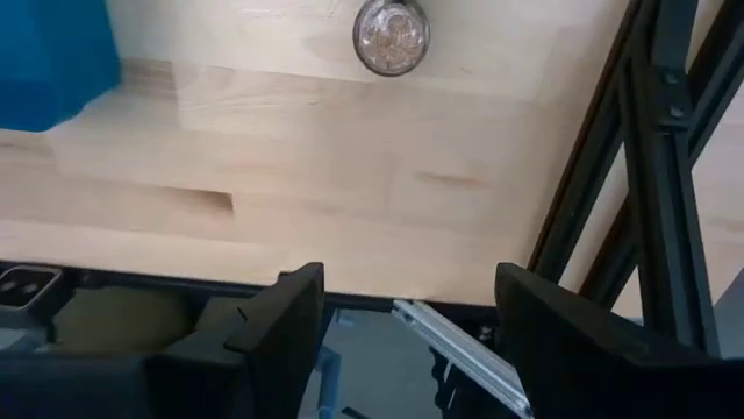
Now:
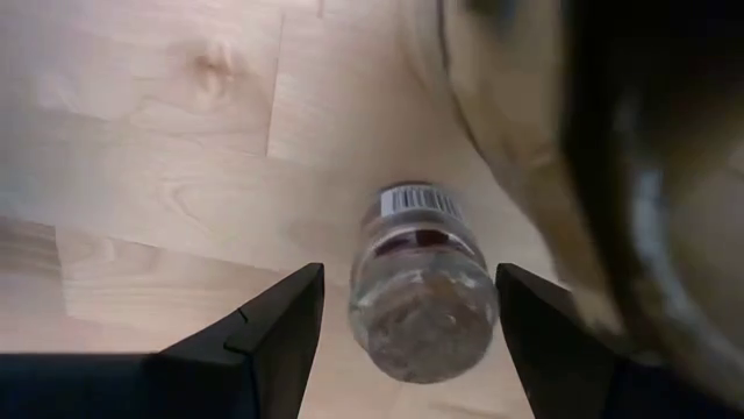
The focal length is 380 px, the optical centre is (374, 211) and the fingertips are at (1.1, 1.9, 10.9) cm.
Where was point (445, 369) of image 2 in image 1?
[405, 56]
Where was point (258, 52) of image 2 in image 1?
out of view
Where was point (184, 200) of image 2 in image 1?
[244, 30]
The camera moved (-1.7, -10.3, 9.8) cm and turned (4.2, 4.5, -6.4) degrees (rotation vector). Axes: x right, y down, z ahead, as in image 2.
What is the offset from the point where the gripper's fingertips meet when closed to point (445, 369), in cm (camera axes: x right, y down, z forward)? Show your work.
Match in image 1: (405, 56)
Lens distortion: small
With the camera's turn undone = (405, 56) rotated by (-4.2, -4.5, 6.4) degrees = (390, 91)
Parallax in y = 91 - 369 = -278 px
Pixels from centre = 91 - 211 = -120 px
Depth = (focal length · move down - pixels from centre · move ahead) / parallax = (380 · (-10.3) - (-120) · 9.8) / (-278) = (-3914 - (-1176)) / (-278) = -2738 / (-278) = 9.8 cm
Right of the camera = (x - centre x) · depth / focal length = (445 - 374) · 9.8 / 380 = 1.8 cm
Down from the camera = (y - centre y) · depth / focal length = (369 - 211) · 9.8 / 380 = 4.1 cm
Offset = (right, down, depth) - fingertips = (1.8, 4.1, 9.8) - (1.1, 1.9, 10.9) = (0.7, 2.2, -1.1) cm
Between the fingers? maybe
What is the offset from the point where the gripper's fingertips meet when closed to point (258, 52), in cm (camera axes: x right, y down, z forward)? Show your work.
Match in image 1: out of view, so can't triangulate
Depth by eye ≈ 11.9 cm
Right of the camera = (x - centre x) · depth / focal length = (258 - 374) · 11.9 / 380 = -3.6 cm
Down from the camera = (y - centre y) · depth / focal length = (52 - 211) · 11.9 / 380 = -5.0 cm
Offset = (right, down, depth) - fingertips = (-3.6, -5.0, 11.9) - (1.1, 1.9, 10.9) = (-4.7, -6.9, 1.0) cm
Between the fingers? no
